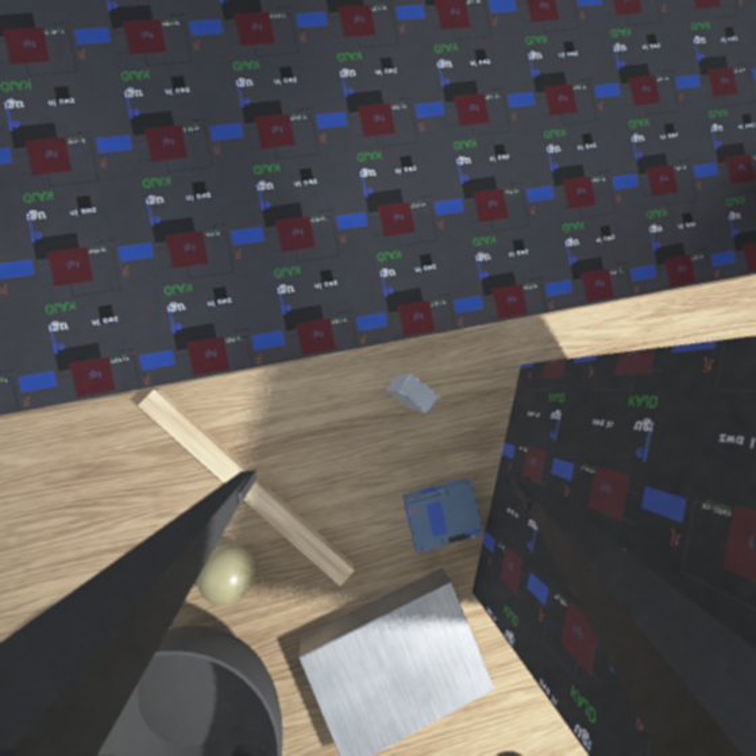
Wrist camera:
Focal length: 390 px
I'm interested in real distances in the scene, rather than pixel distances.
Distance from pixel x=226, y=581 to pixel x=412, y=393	182 mm
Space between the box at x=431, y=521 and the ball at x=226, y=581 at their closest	122 mm
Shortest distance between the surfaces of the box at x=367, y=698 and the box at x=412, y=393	135 mm
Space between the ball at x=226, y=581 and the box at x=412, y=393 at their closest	161 mm
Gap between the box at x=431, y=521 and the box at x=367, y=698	24 mm
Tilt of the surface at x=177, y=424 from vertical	89°
